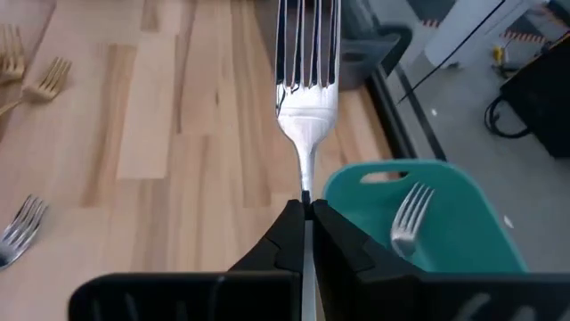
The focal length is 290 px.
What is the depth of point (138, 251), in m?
0.227
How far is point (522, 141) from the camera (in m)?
1.747
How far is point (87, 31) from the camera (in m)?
0.331
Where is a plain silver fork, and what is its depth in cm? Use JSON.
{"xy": [307, 101], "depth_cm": 11.6}
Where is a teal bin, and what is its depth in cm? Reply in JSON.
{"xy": [466, 245], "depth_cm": 24.7}
